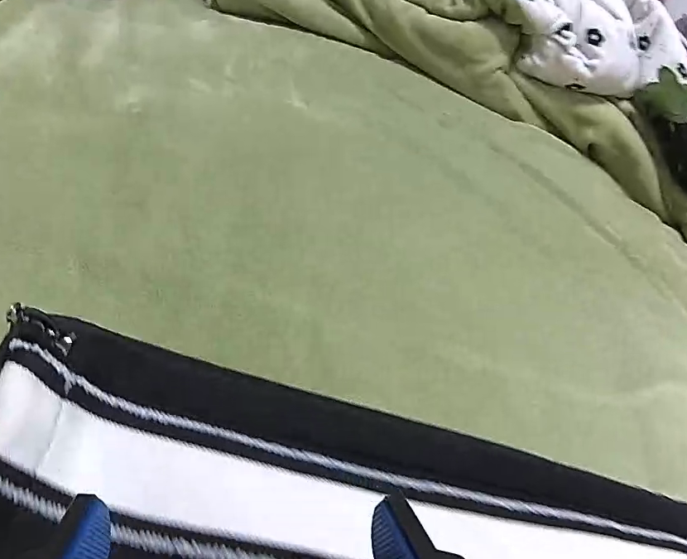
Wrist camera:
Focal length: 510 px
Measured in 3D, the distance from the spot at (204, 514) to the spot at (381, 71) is 0.549 meters.
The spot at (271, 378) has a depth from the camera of 0.195 meters.
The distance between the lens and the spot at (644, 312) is 0.401 meters.
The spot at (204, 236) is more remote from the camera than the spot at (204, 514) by 0.108 meters.
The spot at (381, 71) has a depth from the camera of 0.573 meters.
